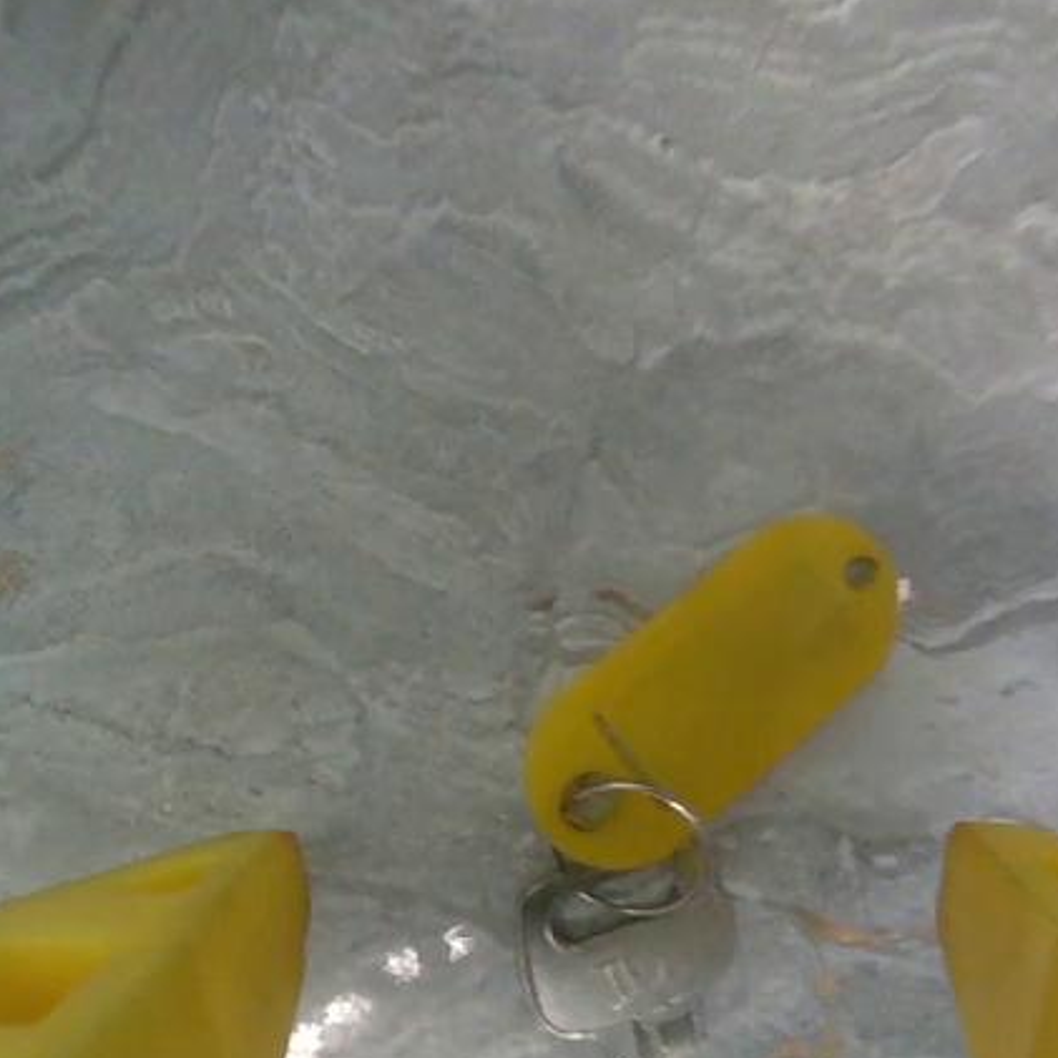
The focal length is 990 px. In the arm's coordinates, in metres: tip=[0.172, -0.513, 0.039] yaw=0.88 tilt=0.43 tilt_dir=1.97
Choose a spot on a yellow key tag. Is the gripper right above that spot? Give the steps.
Yellow key tag: at (719, 687)
Spot straight below the gripper: (592, 827)
Error right in the picture ≈ 0.014 m
Error up in the picture ≈ 0.014 m
Picture right, in the arm's axes = (cos(yaw), sin(yaw)) = (cos(0.88), sin(0.88)) = (0.637, 0.771)
Picture up, in the arm's axes = (-sin(yaw), cos(yaw)) = (-0.771, 0.637)
Move = error right · picture right + error up · picture up = 0.014 · (0.637, 0.771) + 0.014 · (-0.771, 0.637) = (-0.002, 0.020) m
Target = tip + move = (0.172, -0.513) + (-0.002, 0.020) = (0.170, -0.493) m
Distance to move = √((-0.002)² + 0.020²) = 0.02010 m
Lined up (within 0.02 m)? 0.02010 ≥ 0.02, so no
